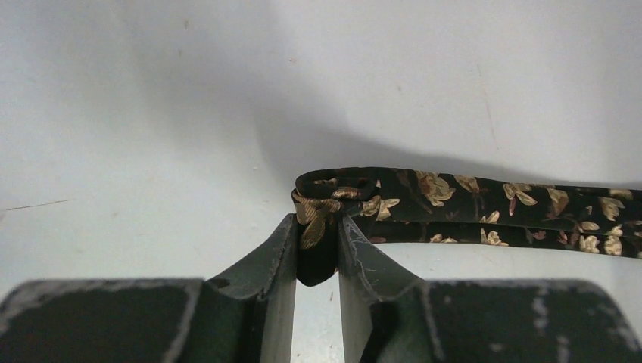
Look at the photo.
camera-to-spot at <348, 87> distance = 19.8 centimeters
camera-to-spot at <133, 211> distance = 16.8 centimeters
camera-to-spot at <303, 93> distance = 19.0 centimeters
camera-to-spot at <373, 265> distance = 8.6 centimeters
